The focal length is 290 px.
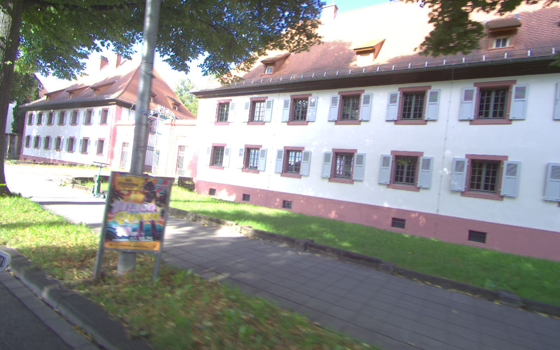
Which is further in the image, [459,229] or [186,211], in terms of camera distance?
[459,229]

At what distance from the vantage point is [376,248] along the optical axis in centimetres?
726

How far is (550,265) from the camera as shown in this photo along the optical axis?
742 cm

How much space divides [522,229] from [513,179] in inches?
73.3

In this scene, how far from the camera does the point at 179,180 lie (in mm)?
19796

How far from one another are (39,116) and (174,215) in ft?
137

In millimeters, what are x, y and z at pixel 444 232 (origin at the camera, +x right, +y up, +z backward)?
(7098, -2088, -12532)

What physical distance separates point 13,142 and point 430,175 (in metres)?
55.4

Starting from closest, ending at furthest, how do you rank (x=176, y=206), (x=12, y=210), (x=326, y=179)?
(x=12, y=210) → (x=176, y=206) → (x=326, y=179)

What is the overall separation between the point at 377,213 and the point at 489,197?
14.9 feet

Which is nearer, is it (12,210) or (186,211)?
(12,210)

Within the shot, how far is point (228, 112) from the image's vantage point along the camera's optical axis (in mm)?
20175

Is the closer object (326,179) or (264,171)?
(326,179)

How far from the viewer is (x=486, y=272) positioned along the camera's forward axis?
6018mm

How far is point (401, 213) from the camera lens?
44.4 ft

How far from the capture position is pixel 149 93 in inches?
138

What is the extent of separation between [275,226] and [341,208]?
742 cm

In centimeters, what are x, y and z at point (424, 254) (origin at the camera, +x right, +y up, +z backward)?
(360, -174, -724)

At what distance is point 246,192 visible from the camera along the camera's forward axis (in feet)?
60.5

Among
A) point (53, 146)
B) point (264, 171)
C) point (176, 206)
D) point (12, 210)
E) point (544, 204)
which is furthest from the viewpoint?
point (53, 146)

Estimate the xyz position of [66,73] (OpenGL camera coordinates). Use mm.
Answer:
(-9544, 4694, -12785)

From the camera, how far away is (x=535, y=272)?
631cm

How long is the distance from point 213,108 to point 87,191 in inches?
439
